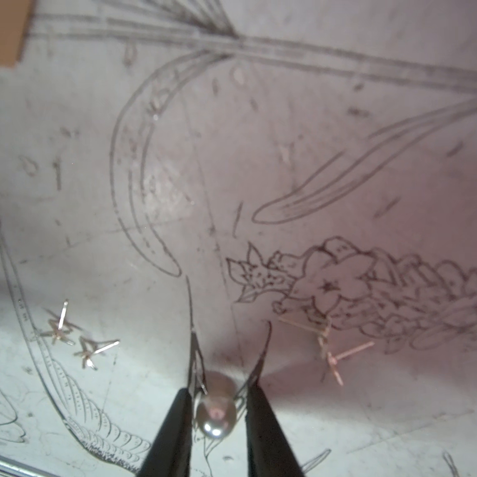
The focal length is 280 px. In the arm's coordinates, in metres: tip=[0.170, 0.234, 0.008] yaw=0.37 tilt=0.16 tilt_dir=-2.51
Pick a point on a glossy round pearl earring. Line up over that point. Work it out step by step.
Glossy round pearl earring: pixel (215, 417)
Spot straight below the gripper: (219, 405)
Error right in the picture: about -0.001 m
Error up in the picture: about -0.003 m
Picture right, in the arm's axes = (cos(yaw), sin(yaw)) = (cos(0.37), sin(0.37)) = (0.932, 0.362)
Picture up, in the arm's axes = (-sin(yaw), cos(yaw)) = (-0.362, 0.932)
Move = error right * picture right + error up * picture up = -0.001 * (0.932, 0.362) + (-0.003) * (-0.362, 0.932) = (0.000, -0.003) m
Goal = tip + move = (0.170, 0.234) + (0.000, -0.003) = (0.170, 0.231) m
Distance to move = sqrt(0.000^2 + (-0.003)^2) = 0.003 m
Lined up to begin with (within 0.02 m)? 0.003 < 0.02, so yes
